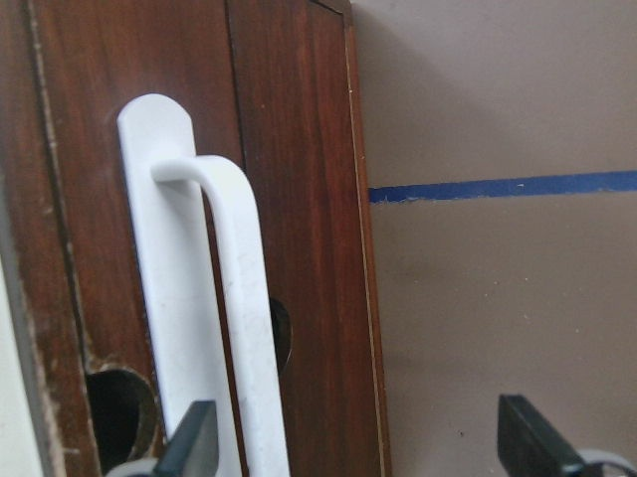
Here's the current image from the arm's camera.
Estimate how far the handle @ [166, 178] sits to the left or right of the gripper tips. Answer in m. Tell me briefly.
The lateral move that lines the hand up with the handle @ [166, 178] is 0.060 m left.
